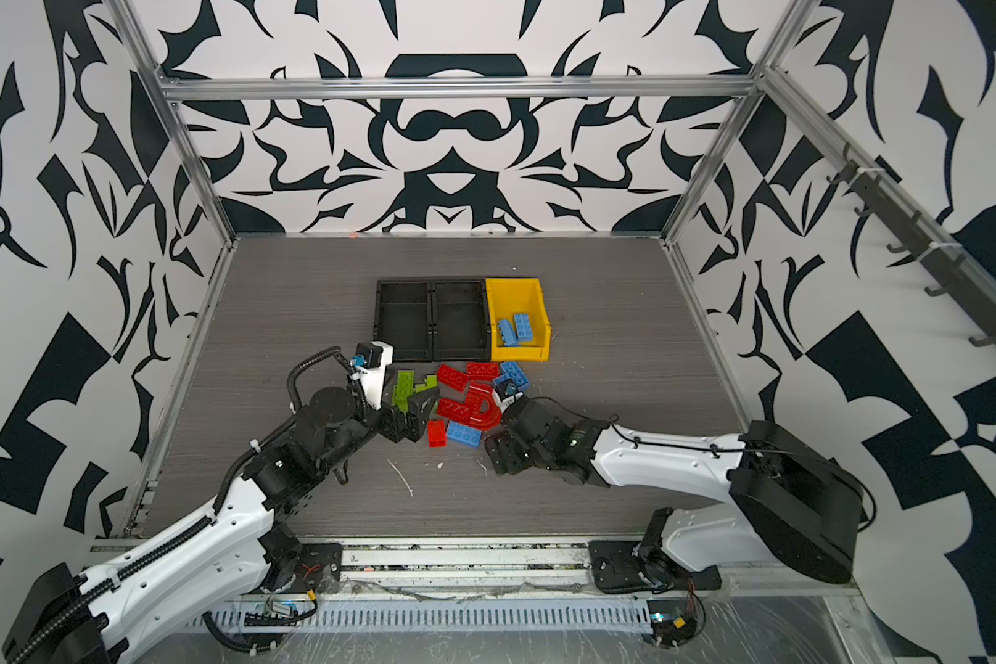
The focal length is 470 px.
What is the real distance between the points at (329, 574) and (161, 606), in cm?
28.8
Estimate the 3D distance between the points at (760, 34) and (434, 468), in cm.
103.2
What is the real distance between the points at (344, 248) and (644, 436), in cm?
86.7
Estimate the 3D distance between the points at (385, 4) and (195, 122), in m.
0.49
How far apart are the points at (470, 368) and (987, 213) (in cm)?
77.0
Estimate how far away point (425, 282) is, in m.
1.03
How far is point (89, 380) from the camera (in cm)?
77.4
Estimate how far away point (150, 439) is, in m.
0.94
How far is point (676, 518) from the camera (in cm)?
65.3
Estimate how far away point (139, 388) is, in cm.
91.6
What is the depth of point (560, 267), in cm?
121.4
